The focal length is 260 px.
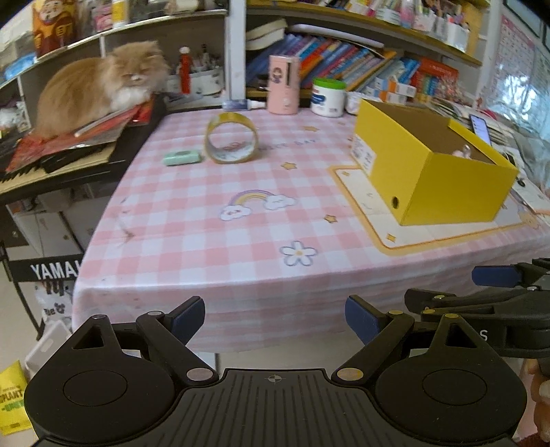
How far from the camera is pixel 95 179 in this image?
0.442 m

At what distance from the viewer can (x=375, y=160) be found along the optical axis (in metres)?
0.389

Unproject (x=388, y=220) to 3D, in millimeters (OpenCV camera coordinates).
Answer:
(161, -24, 344)

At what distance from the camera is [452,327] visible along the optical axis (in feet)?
0.250

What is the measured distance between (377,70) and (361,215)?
699 millimetres

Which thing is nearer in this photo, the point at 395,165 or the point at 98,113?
the point at 395,165

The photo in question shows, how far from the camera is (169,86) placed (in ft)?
2.412

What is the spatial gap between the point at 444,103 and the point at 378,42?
1.016ft

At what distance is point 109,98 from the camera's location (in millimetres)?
465

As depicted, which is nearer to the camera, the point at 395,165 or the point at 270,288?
the point at 270,288

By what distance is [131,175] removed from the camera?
0.402m

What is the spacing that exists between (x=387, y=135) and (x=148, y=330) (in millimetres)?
386

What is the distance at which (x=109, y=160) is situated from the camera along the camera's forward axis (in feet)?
1.424

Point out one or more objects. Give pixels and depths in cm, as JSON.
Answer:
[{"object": "green lid", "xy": [329, 84], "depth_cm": 58.8}, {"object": "cat", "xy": [100, 83], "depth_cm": 44.0}, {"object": "pink cylinder", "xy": [283, 84], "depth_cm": 58.1}, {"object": "tape roll", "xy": [231, 138], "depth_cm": 51.5}, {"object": "table", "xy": [241, 234], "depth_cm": 30.9}, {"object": "mint eraser", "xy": [181, 157], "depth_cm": 41.5}]

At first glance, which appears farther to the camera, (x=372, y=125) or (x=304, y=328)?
(x=372, y=125)

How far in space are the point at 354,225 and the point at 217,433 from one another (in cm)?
31.9

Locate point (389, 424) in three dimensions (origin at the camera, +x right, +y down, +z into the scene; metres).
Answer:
(0.025, 0.040, 0.041)

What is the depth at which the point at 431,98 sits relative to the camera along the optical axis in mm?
753
